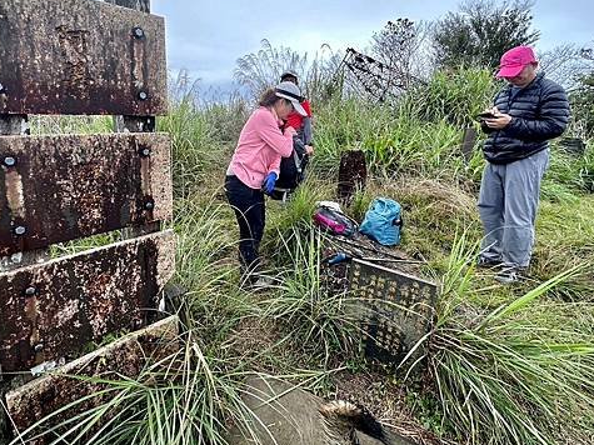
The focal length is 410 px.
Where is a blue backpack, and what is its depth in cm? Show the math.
Location: (383, 221)
Opposite edges: (382, 199), (384, 245)
Apparent span = sqrt((384 - 382)**2 + (245 - 199)**2) = 46 px
Actual span ~ 36.6 cm
Distance = focal length * actual span / apparent span = 410 * 36.6 / 46 = 326.2 cm
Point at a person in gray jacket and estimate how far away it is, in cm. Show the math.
Location: (517, 161)
Opposite edges: (499, 281), (532, 51)
Apparent span = sqrt((532 - 499)**2 + (281 - 51)**2) = 232 px
Actual span ~ 162.4 cm
Distance = focal length * actual span / apparent span = 410 * 162.4 / 232 = 287.0 cm
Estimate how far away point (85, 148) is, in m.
1.53
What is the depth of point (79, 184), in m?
1.53
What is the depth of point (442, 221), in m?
3.59
